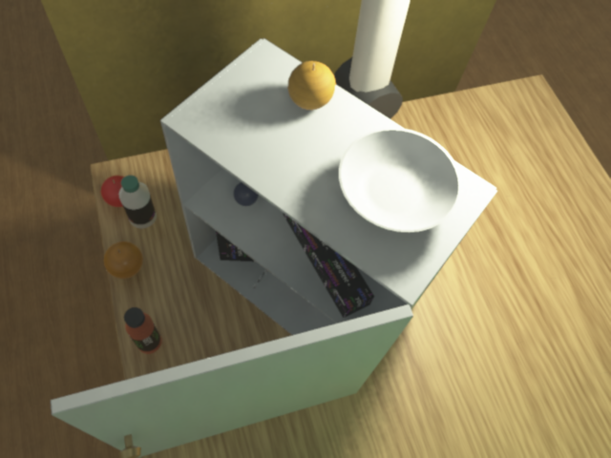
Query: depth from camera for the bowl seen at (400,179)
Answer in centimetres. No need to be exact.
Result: 68
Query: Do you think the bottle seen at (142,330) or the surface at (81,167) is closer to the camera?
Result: bottle seen at (142,330)
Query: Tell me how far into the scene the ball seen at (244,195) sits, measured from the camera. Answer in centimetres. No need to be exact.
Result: 85
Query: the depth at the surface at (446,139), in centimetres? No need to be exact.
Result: 124
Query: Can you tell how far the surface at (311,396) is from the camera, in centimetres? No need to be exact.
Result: 86
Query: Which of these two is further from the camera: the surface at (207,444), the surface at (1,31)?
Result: surface at (1,31)
